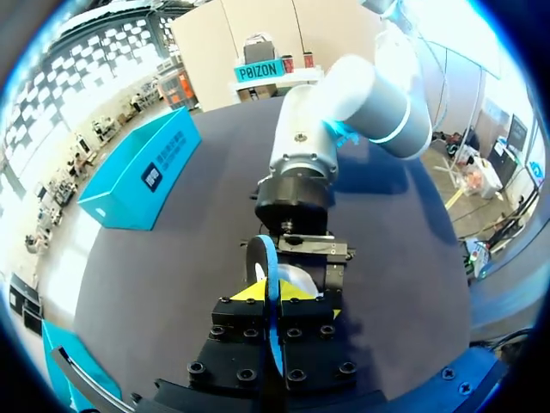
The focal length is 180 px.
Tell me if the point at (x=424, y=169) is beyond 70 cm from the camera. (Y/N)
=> N
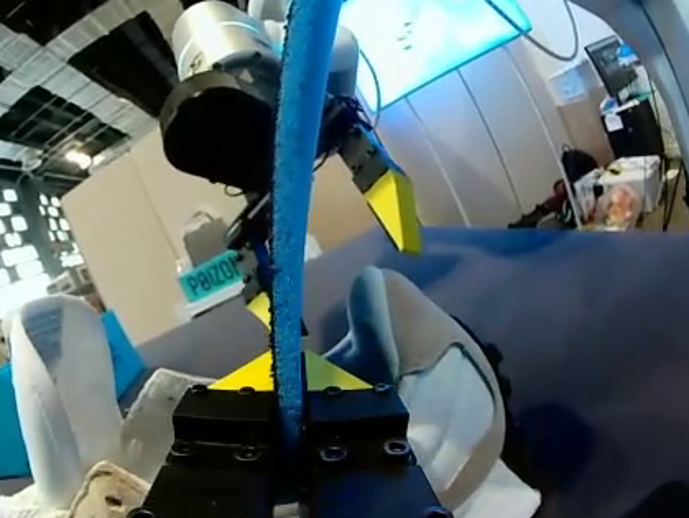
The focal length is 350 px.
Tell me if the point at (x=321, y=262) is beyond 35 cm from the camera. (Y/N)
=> Y
